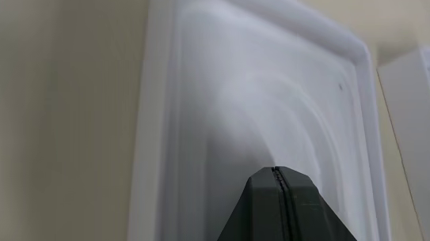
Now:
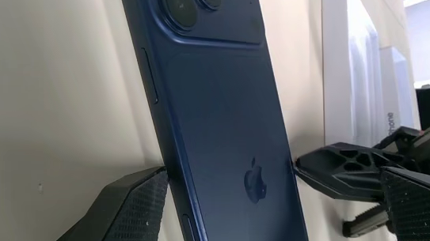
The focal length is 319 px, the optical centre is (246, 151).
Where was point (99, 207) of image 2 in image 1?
on the gripper
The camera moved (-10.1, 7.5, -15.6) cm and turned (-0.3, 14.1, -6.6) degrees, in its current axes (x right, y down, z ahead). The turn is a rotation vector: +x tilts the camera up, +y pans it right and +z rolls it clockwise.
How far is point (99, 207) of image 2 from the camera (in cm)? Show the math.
Same point in image 1: it moves with the camera, so can't triangulate
Depth by eye ≈ 6.9 cm
